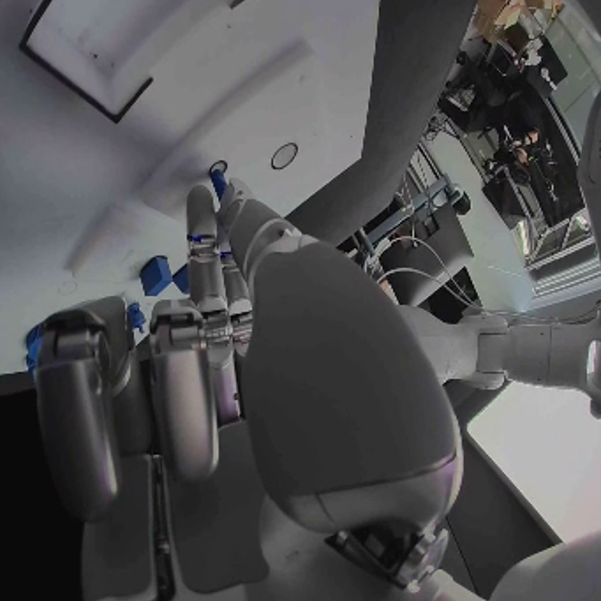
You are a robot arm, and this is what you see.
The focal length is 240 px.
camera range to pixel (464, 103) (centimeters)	188
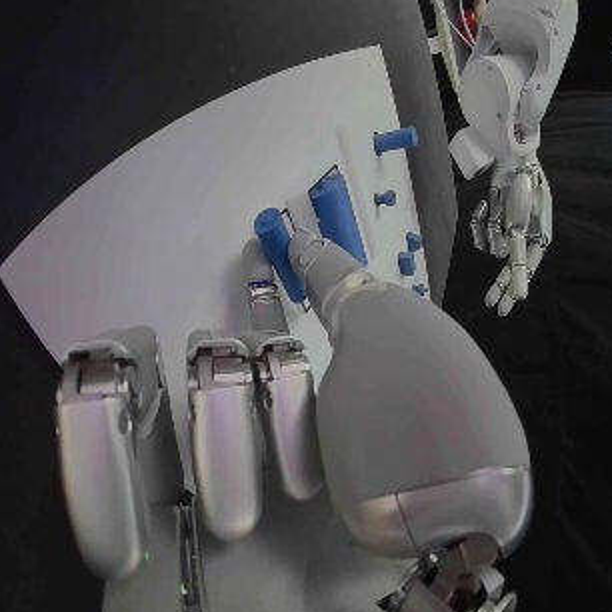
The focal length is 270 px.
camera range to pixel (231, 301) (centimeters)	16
